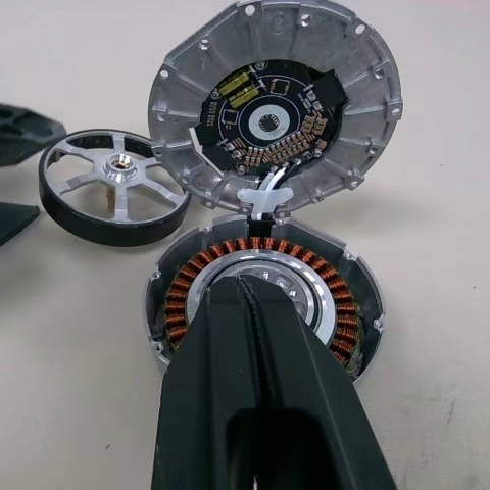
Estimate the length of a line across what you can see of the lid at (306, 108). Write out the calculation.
Real size ≈ 9.0 cm
Endpoints: (148, 111), (402, 107)
Apparent size = sqrt((402 - 148)^2 + (111 - 107)^2) = 254 px
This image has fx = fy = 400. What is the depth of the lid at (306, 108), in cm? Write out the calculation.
Distance = focal length * real size / apparent size = 400 * 9.0 / 254 = 14.2 cm
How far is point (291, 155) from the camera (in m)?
0.17
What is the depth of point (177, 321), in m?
0.16
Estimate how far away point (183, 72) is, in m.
0.14
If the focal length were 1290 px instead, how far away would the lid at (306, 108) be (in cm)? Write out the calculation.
Distance = focal length * real size / apparent size = 1290 * 9.0 / 254 = 45.7 cm
